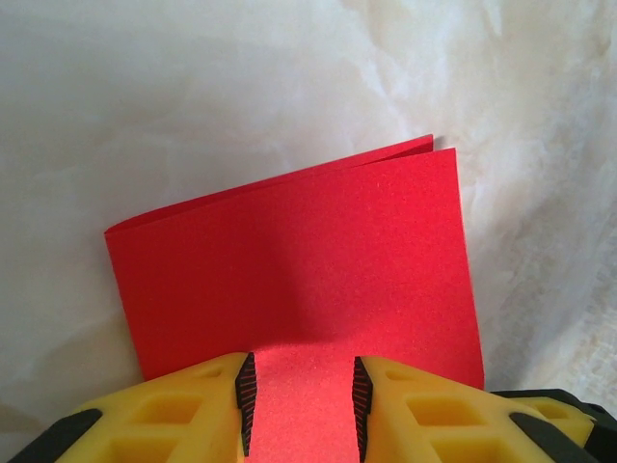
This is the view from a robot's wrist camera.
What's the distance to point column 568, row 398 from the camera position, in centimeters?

16.5

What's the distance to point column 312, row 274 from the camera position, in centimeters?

9.7

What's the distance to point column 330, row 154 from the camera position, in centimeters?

9.2

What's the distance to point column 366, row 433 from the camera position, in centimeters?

8.5

